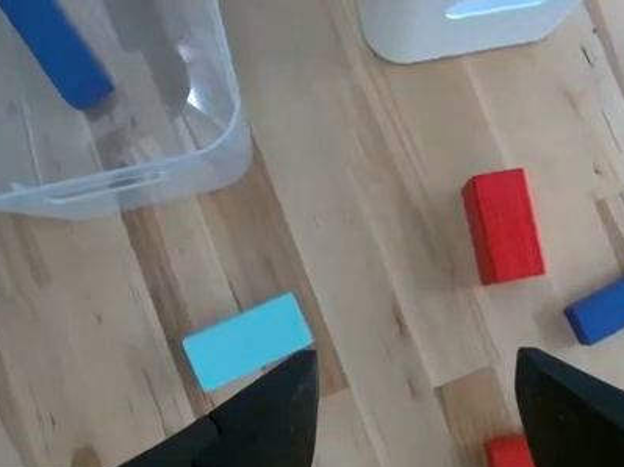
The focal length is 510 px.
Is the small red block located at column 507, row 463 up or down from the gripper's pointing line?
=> down
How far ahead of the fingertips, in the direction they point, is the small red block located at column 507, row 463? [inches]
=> roughly 5 in
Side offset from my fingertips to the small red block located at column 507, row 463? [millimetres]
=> 62 mm to the right
